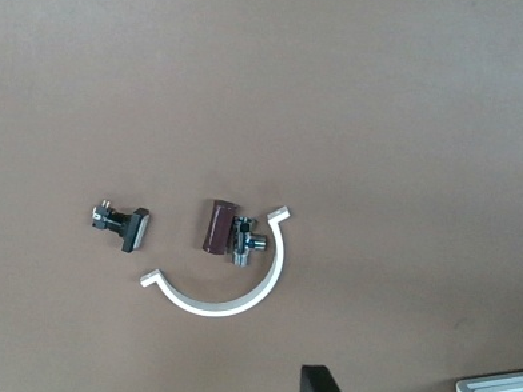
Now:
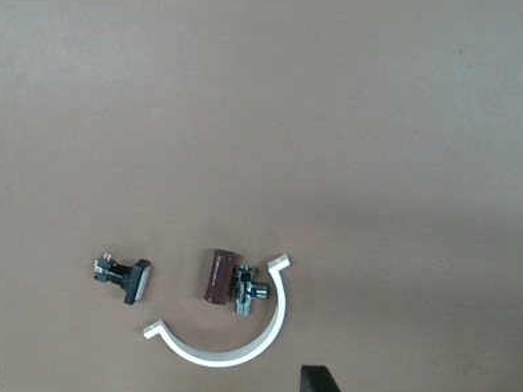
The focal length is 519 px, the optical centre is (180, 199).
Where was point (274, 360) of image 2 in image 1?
[269, 311]
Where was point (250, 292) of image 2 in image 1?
[248, 243]
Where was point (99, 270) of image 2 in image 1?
[97, 217]
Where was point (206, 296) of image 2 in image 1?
[204, 246]
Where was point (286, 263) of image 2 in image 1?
[285, 215]
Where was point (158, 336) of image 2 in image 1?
[155, 285]
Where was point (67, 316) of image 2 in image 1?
[64, 263]
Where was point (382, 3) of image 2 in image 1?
out of view
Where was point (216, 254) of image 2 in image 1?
[216, 204]
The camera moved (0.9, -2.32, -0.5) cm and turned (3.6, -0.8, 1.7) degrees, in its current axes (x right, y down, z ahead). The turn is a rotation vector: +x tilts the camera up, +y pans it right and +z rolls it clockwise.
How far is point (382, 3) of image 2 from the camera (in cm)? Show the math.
In image 1: out of view, so can't triangulate
Estimated depth ≈ 57.6 cm
